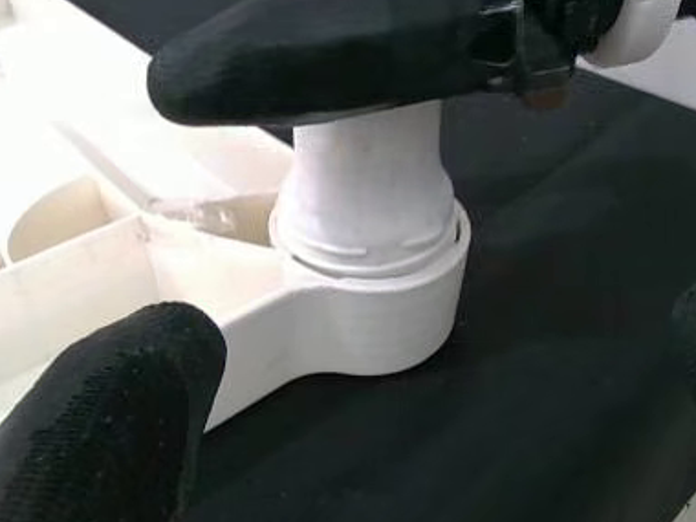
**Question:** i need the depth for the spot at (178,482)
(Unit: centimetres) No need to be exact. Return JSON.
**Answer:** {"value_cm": 8}

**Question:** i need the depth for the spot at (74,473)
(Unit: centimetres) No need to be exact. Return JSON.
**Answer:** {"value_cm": 6}

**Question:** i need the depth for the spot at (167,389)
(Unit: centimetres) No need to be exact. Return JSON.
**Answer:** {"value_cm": 8}

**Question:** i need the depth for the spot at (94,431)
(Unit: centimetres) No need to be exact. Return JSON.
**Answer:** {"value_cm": 7}

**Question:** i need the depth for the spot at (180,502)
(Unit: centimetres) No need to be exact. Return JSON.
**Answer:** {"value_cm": 8}

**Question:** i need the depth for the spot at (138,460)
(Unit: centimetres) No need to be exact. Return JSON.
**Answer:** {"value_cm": 7}

